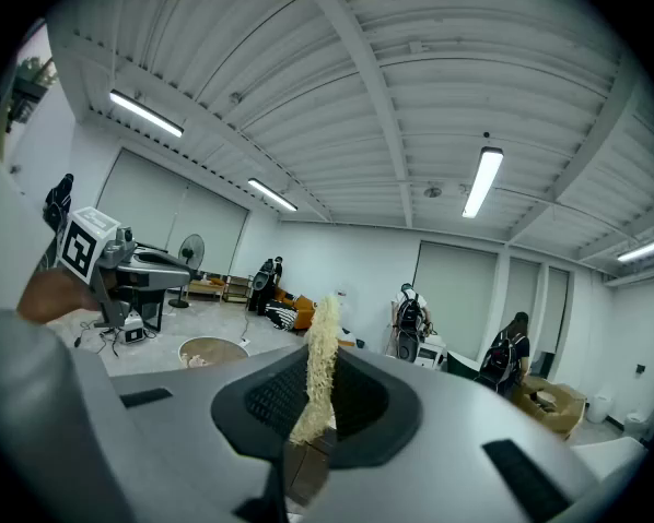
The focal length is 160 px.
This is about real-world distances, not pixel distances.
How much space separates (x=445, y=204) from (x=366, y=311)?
95.31 inches

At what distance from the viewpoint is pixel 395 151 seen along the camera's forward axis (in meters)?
1.422

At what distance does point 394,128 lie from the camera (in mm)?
1178

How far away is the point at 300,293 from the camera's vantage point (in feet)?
13.568

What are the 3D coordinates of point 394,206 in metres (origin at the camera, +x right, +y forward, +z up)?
(1.240, 2.842, 1.011)

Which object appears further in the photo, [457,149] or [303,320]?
[303,320]

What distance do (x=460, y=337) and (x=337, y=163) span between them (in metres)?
3.595

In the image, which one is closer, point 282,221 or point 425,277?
point 425,277

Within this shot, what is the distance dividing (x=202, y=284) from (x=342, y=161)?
370.8cm

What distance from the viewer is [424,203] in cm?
239.4

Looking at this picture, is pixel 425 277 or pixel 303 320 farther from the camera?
pixel 303 320

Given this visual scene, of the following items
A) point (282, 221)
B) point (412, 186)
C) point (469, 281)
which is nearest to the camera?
point (412, 186)

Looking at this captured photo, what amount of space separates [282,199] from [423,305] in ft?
9.864

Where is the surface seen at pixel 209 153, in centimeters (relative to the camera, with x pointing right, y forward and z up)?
(-210.2, 227.2, 196.0)

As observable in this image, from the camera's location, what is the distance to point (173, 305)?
2383 mm

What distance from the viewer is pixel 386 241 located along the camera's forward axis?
11.121 feet

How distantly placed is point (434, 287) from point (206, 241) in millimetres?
5275

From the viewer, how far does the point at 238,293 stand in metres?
4.330

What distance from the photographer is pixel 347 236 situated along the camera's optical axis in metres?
3.871

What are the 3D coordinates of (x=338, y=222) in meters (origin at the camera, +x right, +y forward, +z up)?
(0.276, 3.879, 0.945)

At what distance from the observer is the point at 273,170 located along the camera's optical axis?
2.410m

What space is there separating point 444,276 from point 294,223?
408.0cm

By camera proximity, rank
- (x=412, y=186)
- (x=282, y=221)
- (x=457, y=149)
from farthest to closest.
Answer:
(x=282, y=221) > (x=412, y=186) > (x=457, y=149)
